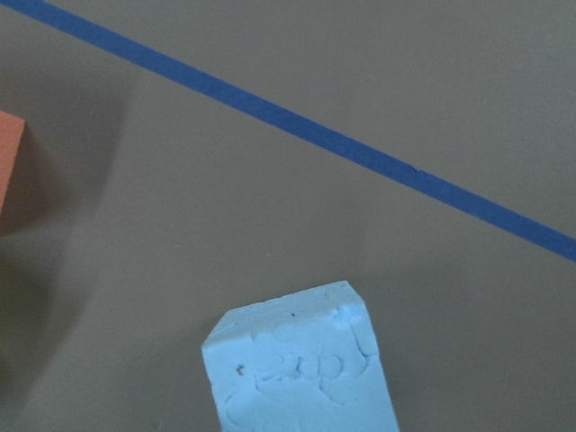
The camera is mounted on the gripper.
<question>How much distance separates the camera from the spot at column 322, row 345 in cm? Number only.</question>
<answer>14.2</answer>
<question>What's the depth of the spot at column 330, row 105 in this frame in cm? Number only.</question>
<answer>20.0</answer>
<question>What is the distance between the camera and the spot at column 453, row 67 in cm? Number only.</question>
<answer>19.9</answer>
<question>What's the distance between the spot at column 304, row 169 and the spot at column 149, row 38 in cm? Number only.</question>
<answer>9.8</answer>
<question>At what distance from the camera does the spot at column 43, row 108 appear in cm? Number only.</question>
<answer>20.1</answer>
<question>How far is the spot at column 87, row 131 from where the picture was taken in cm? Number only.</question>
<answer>20.1</answer>
